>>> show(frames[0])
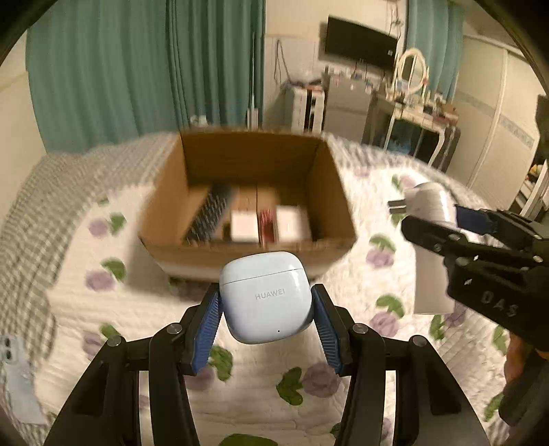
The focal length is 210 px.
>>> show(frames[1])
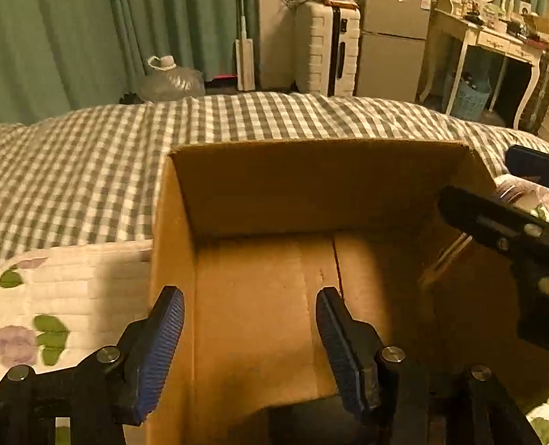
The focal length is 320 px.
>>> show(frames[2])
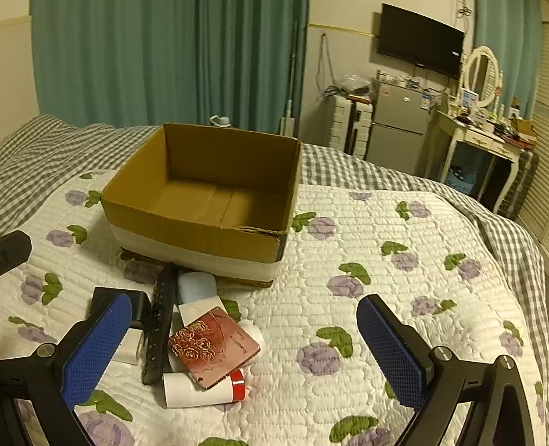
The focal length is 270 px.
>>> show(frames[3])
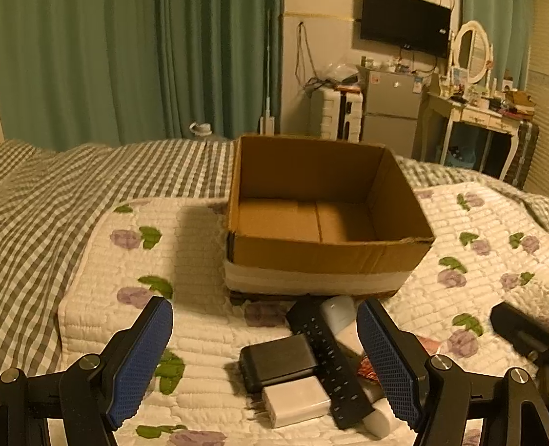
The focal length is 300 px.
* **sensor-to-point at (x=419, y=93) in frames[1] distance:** 193.6cm
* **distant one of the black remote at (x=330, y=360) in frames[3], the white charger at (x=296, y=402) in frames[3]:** the black remote
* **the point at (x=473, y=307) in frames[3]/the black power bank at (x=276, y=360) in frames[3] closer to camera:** the black power bank at (x=276, y=360) in frames[3]
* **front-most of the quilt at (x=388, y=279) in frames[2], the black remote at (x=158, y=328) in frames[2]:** the black remote
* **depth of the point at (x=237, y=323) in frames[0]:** 8.9cm
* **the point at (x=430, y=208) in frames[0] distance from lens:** 11.8cm
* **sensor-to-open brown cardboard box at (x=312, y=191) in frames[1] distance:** 22.3cm
